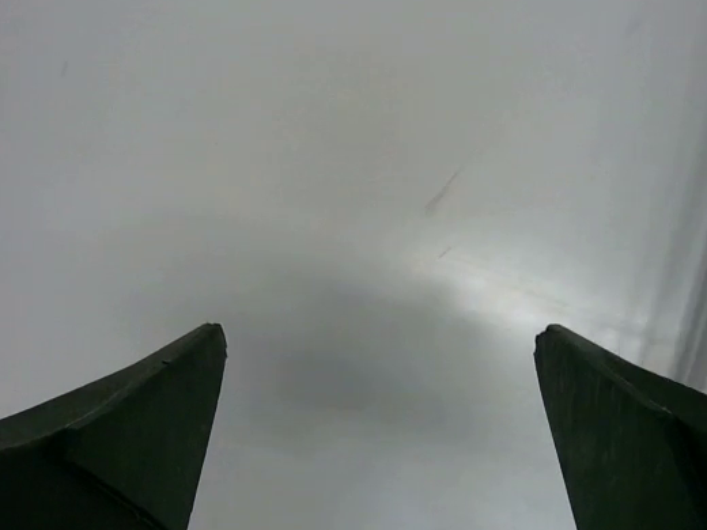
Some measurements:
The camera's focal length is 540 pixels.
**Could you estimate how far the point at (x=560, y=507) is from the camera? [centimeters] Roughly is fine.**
30

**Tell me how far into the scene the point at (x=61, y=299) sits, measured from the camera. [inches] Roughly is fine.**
14

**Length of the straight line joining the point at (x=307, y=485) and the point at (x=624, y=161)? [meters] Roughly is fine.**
0.27

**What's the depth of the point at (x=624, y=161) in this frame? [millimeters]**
313

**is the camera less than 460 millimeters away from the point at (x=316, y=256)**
yep

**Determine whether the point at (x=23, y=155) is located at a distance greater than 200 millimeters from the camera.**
yep

